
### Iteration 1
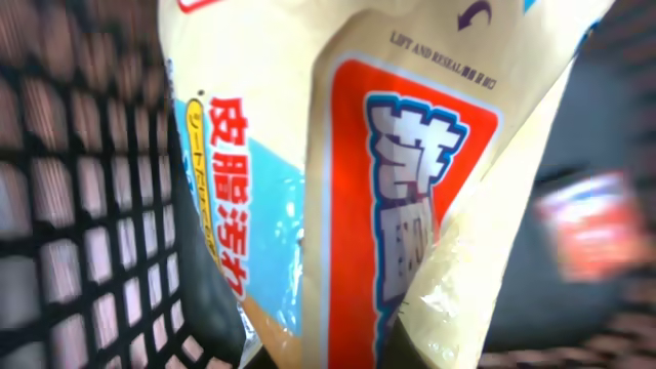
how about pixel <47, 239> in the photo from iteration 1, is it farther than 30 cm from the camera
No.


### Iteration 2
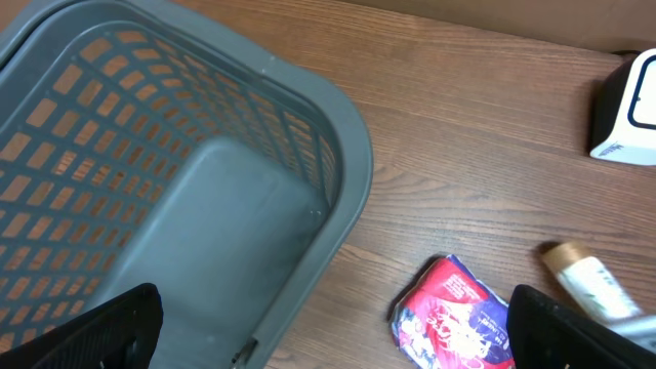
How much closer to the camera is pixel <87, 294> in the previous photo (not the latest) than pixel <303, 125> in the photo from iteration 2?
8.7 cm.

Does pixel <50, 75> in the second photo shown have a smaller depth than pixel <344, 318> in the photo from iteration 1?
No.

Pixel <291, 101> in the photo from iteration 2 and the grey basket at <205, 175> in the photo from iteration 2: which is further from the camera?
The grey basket at <205, 175> in the photo from iteration 2.

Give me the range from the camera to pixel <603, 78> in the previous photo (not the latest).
24.6 cm.

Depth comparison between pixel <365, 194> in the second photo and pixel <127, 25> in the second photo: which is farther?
Pixel <127, 25> in the second photo.

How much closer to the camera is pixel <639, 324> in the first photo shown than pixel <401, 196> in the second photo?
21.2 cm.

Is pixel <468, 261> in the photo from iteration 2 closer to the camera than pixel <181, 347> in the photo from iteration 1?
No.

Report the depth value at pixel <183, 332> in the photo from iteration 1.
25.8 cm.

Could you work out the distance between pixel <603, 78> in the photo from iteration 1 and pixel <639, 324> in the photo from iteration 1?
19.7 cm.

